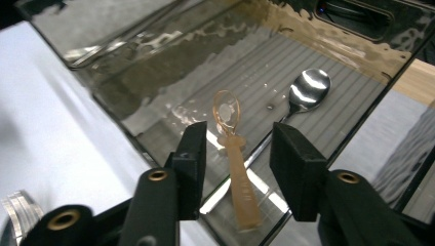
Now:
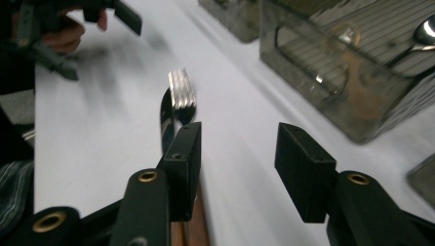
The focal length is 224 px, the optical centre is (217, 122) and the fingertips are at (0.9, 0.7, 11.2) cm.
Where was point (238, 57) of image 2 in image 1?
[109, 142]
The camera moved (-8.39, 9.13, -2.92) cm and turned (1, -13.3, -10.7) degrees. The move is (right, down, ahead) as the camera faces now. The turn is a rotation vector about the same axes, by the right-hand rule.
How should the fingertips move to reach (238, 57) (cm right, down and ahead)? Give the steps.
Match in image 1: (109, 142)
Lens distortion: small
Corrected for the turn = (109, 142) rotated by (-1, 13.3, 10.7) degrees = (165, 130)
Parallax in x = 165 − 238 = -73 px
Pixels from centre = 165 − 217 = -52 px
Depth = (focal length × move right − pixels from centre × move ahead) ÷ parallax = (224 × (-8.39) − (-52) × (-2.92)) ÷ (-73) = (-1879.36 − 151.84) ÷ (-73) = -2031.2 ÷ (-73) = 27.8 cm
Right of the camera = (x − centre x) × depth ÷ focal length = (238 − 217) × 27.8 ÷ 224 = 2.6 cm
Down from the camera = (y − centre y) × depth ÷ focal length = (57 − 122) × 27.8 ÷ 224 = -8.1 cm
From the fingertips = (right, down, depth) − fingertips = (2.6, -8.1, 27.8) − (0.9, 0.7, 11.2) = (1.7, -8.8, 16.6) cm
Between the fingers? no
